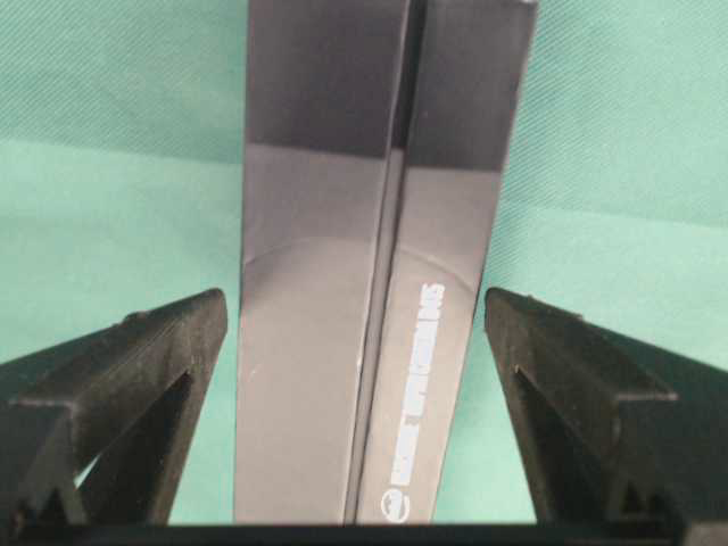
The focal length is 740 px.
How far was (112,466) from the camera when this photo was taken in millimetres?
123

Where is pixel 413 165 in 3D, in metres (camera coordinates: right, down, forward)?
(0.011, -0.024, 0.150)

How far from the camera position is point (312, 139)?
14.9 centimetres

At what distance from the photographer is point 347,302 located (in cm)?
16.5

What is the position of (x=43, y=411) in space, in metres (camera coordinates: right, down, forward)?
(-0.039, 0.016, 0.092)

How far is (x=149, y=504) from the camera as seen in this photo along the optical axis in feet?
0.399

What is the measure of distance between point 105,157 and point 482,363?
15.3cm

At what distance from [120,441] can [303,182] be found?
0.062 metres

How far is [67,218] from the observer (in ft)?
0.871

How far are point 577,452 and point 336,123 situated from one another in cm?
7.6

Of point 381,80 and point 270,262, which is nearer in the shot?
point 381,80

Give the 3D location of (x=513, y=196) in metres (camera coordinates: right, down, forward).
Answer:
(0.051, -0.029, 0.242)

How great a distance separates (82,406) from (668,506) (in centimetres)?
7.3

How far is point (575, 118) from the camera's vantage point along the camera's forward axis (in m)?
0.229

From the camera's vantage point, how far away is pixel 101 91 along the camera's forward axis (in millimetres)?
243

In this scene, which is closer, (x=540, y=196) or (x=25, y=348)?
(x=540, y=196)

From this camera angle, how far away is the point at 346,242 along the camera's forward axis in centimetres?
15.8

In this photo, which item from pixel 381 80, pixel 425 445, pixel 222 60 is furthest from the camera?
pixel 222 60

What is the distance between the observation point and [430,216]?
0.508ft

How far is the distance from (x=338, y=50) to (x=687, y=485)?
98mm

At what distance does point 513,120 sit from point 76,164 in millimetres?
169

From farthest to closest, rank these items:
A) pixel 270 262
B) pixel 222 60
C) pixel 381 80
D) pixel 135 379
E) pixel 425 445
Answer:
pixel 222 60 → pixel 425 445 → pixel 270 262 → pixel 381 80 → pixel 135 379

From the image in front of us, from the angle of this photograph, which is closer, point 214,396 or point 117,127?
point 117,127
